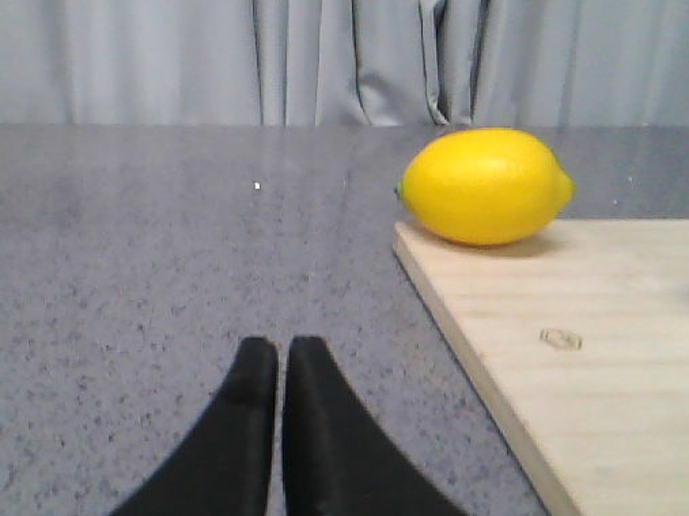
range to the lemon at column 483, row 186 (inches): 13.6
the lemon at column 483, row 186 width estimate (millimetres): 71
